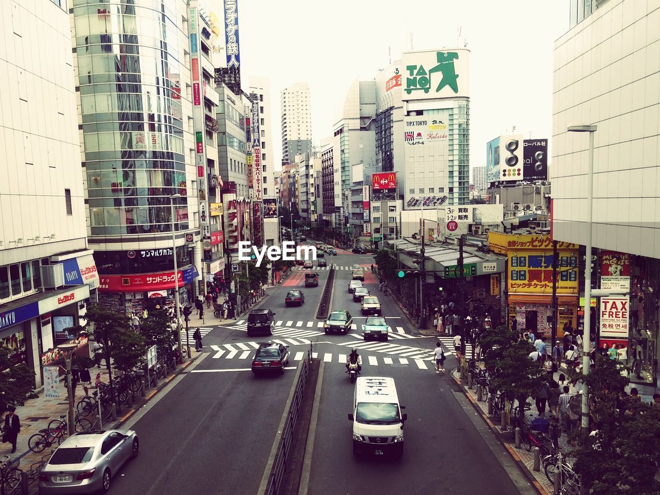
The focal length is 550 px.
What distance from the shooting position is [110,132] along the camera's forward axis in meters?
48.3

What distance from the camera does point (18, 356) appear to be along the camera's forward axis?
89.4 feet

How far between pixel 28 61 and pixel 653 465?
106 ft

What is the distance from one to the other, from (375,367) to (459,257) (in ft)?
27.1

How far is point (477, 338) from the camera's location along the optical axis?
105 ft

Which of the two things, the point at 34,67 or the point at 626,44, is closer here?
the point at 626,44

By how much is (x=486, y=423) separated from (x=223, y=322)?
1251 inches

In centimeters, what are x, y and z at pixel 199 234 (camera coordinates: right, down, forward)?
(-1445, -144, 6073)

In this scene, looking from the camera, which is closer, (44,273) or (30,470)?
(30,470)

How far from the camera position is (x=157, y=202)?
1995 inches

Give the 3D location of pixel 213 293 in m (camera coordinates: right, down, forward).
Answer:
(-12.79, 5.01, 59.99)

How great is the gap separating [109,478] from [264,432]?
6051mm

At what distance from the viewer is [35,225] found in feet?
97.3

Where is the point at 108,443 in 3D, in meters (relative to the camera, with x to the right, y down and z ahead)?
(-6.80, 6.03, 16.78)

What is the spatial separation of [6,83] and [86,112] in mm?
22068

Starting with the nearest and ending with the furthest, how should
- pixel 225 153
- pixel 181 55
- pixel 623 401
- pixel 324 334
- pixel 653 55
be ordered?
pixel 623 401 → pixel 653 55 → pixel 324 334 → pixel 181 55 → pixel 225 153

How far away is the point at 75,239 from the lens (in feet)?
113

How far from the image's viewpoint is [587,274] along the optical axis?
16.8 meters

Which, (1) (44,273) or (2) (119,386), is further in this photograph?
(1) (44,273)

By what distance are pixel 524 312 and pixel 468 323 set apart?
16.7 feet

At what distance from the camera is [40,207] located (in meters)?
30.3

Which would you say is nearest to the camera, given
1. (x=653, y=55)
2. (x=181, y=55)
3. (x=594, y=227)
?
(x=653, y=55)

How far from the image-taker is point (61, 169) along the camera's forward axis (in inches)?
1304
